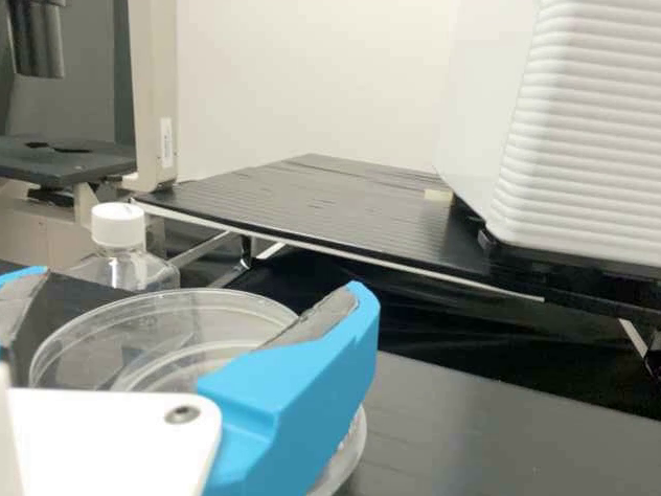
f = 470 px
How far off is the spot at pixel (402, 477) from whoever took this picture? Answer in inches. approximately 6.3 inches
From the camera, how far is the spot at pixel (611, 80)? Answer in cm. approximately 27.8 centimetres
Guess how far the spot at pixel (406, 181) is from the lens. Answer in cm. approximately 81.8 centimetres
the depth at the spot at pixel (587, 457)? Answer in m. approximately 0.180 metres
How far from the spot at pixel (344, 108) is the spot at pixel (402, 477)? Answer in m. approximately 0.926 metres
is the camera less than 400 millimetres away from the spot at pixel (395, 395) yes
